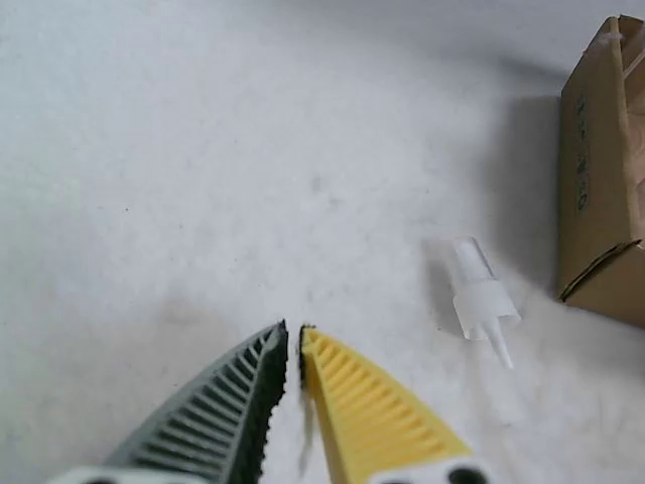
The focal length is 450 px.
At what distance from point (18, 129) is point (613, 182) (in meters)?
0.27

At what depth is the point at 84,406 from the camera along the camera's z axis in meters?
0.16

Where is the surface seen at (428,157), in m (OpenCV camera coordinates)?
(0.056, -0.046, 0.245)

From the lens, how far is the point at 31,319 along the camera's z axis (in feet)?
0.58

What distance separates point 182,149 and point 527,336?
18.4cm

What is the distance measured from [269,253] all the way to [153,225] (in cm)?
5.4

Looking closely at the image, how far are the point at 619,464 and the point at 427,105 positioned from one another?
198 mm

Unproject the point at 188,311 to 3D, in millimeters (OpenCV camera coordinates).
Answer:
(-55, 28, 186)

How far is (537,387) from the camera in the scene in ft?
0.61

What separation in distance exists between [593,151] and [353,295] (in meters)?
0.13

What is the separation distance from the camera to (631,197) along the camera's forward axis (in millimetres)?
169

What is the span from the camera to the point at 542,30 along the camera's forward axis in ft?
1.06

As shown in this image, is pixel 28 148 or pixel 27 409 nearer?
pixel 27 409

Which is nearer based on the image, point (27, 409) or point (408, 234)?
point (27, 409)

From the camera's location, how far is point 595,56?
24.1 centimetres

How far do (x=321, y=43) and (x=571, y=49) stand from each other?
174mm

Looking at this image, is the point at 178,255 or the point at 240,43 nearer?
the point at 178,255

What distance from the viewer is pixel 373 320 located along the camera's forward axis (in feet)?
0.63

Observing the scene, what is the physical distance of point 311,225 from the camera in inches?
8.44

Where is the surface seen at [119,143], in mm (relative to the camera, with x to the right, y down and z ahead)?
(-102, -49, 227)

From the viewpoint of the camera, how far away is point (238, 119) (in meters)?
0.24
